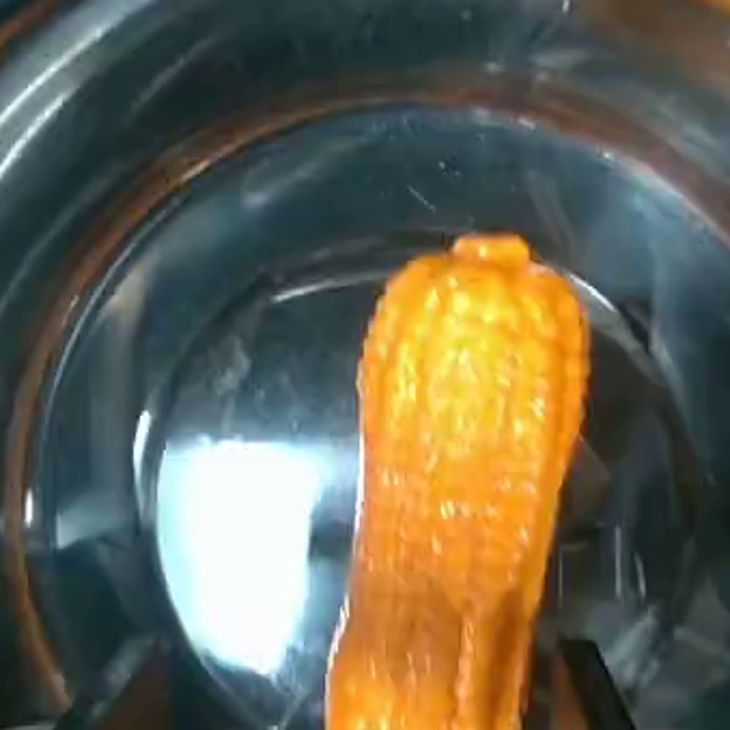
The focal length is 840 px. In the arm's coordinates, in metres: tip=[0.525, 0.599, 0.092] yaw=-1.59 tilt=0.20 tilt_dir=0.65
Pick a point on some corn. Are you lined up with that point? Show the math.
Corn: pixel (461, 517)
Going straight down, the gripper lands at: (373, 643)
Error right in the picture ≈ 0.018 m
Error up in the picture ≈ 0.025 m
Picture right, in the arm's axes = (cos(yaw), sin(yaw)) = (cos(-1.59), sin(-1.59)) = (-0.019, -1.000)
Picture up, in the arm's axes = (-sin(yaw), cos(yaw)) = (1.000, -0.019)
Move = error right × picture right + error up × picture up = 0.018 × (-0.019, -1.000) + 0.025 × (1.000, -0.019) = (0.025, -0.018) m
New position = tip + move = (0.525, 0.599) + (0.025, -0.018) = (0.550, 0.581) m
Length of the move = √(0.025² + (-0.018)²) = 0.031 m
Lined up (within 0.02 m)? 0.031 ≥ 0.02, so no
